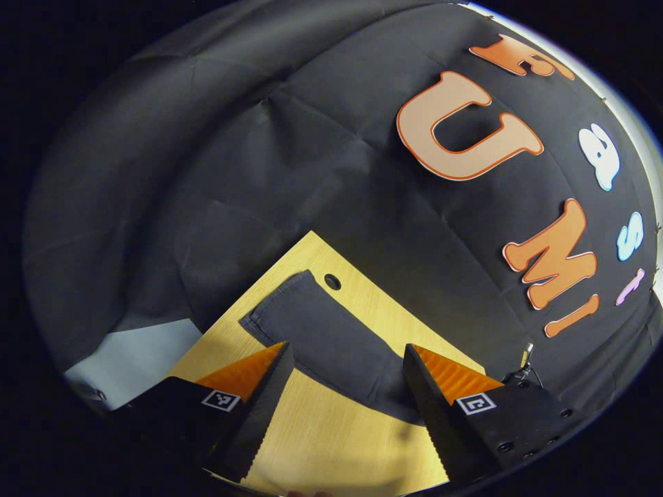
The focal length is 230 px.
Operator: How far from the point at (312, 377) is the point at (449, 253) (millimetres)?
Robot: About 517 mm
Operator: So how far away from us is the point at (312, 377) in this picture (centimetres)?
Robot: About 34.9 cm
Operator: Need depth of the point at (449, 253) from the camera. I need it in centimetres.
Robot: About 58.0 cm
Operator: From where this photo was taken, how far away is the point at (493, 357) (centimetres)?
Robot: About 72.5 cm
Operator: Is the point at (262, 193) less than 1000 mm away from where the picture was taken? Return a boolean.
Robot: True
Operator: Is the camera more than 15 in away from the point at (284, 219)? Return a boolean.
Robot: True
